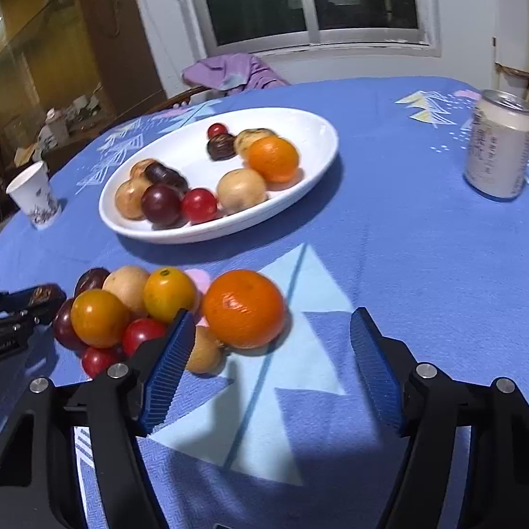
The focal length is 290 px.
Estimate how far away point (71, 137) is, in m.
1.063
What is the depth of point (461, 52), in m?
0.910
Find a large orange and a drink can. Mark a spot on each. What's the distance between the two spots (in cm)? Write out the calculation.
Large orange: pixel (245, 309), depth ≈ 14.4 cm
Drink can: pixel (500, 148), depth ≈ 18.0 cm
Gap in the image plane ≈ 23.1 cm
Depth gap = 18.0 − 14.4 = 3.6 cm
Total distance = √(gap in the image plane² + depth gap²) = √(23.1² + 3.6²) = 23.4 cm
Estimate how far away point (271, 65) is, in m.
1.206
